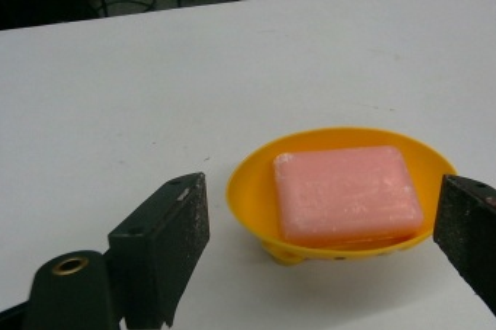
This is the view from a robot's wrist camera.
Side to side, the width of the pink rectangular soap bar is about 72 mm.
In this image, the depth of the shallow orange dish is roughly 179 mm.
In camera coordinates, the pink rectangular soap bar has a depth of 165 mm.
